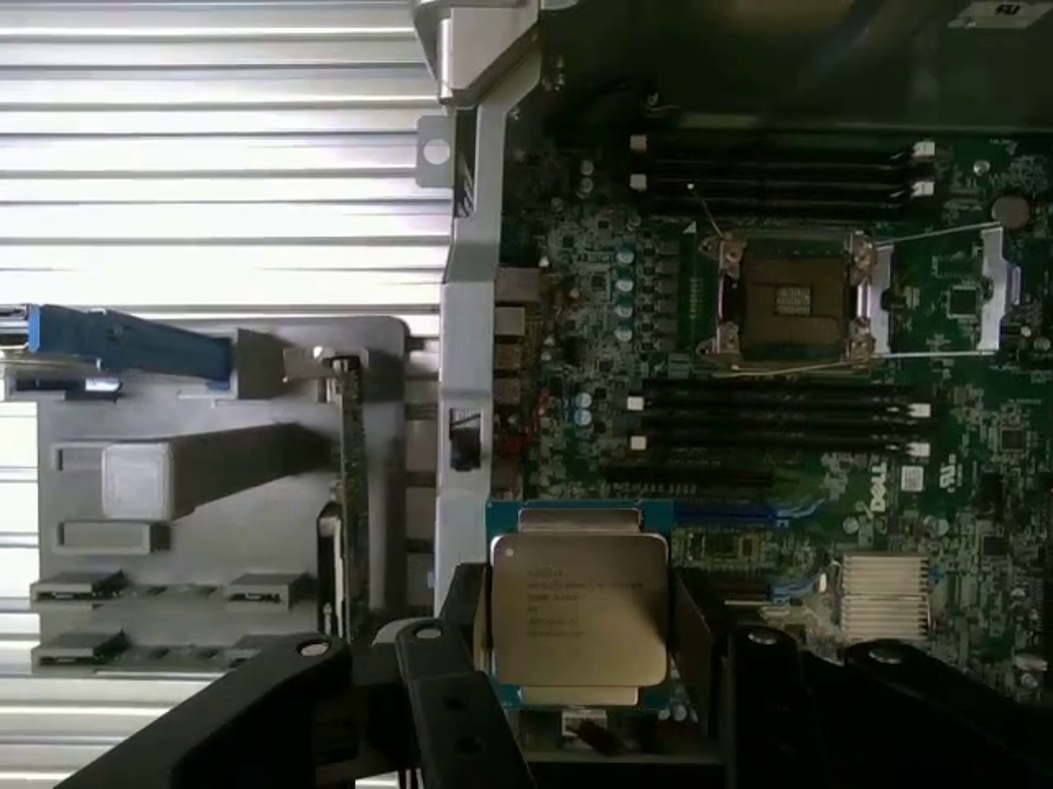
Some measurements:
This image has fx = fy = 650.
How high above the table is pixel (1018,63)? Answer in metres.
0.082 meters
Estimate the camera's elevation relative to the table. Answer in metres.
0.371 meters
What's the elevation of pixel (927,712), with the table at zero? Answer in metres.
0.285 meters
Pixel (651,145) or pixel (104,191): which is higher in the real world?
Pixel (651,145)
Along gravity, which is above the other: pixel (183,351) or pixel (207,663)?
Pixel (183,351)
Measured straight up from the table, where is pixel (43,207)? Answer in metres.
0.000 meters
